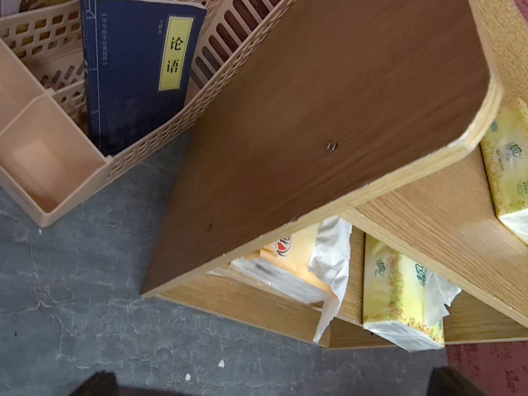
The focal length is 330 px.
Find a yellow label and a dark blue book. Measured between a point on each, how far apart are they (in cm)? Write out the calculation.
Yellow label: at (178, 24), depth ~ 37.2 cm
Dark blue book: at (140, 31), depth ~ 34.8 cm
Offset in the image plane ~ 4.0 cm
Depth offset = 37.2 - 34.8 = 2.4 cm
Total distance = sqrt(offset in the image plane**2 + depth offset**2) = sqrt(4.0**2 + 2.4**2) = 4.7 cm
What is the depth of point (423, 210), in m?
0.228
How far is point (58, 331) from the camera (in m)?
0.340
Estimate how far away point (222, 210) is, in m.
0.291
